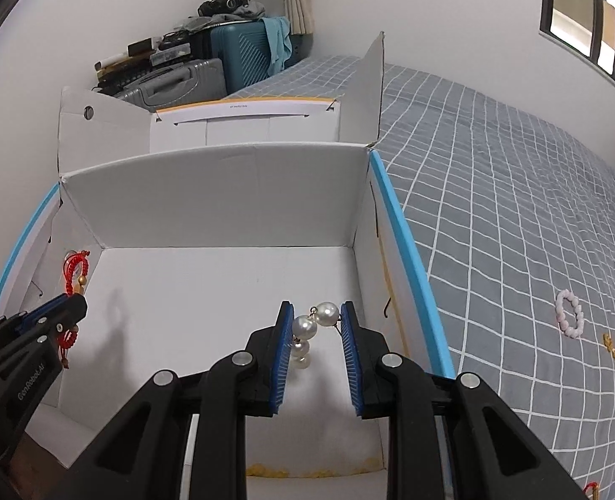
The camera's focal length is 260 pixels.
Along the viewing direction, how far away is the point at column 500, row 180, in centimeters? Round it. 41
What's the distance from my viewpoint to the point at column 429, row 385, in centimeters? Round it. 6
Report the depth value at the point at column 267, row 230. I need it in centimeters. Round it. 26
how far apart the point at column 429, row 385 and the point at column 387, row 65
I need it in centimeters. Round it. 113
